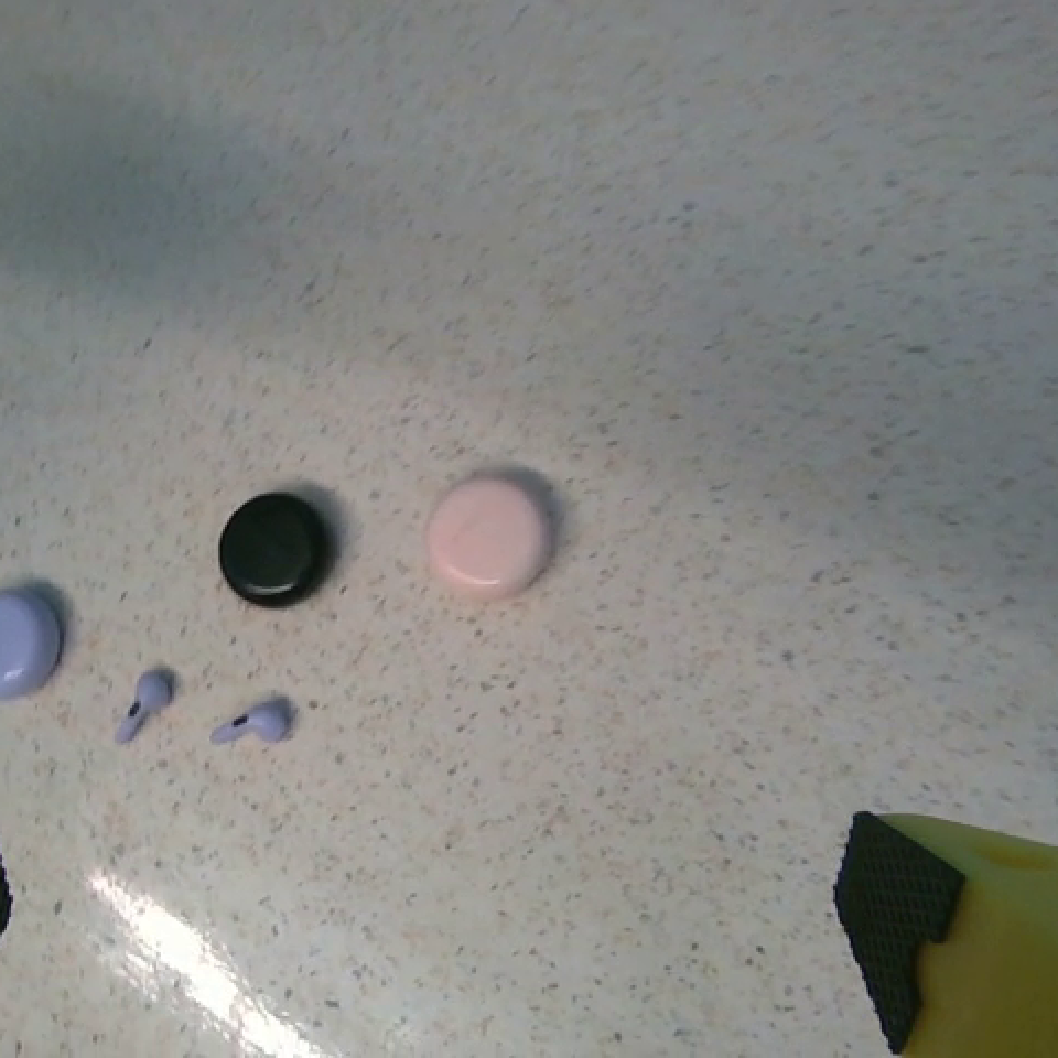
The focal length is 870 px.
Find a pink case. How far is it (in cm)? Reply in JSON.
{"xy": [488, 534], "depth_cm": 33.0}
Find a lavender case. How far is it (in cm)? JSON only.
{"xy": [7, 640], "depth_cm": 37.6}
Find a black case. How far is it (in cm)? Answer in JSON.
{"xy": [274, 547], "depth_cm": 35.2}
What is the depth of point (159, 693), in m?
0.360
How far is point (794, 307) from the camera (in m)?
0.342
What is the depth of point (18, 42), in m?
0.501
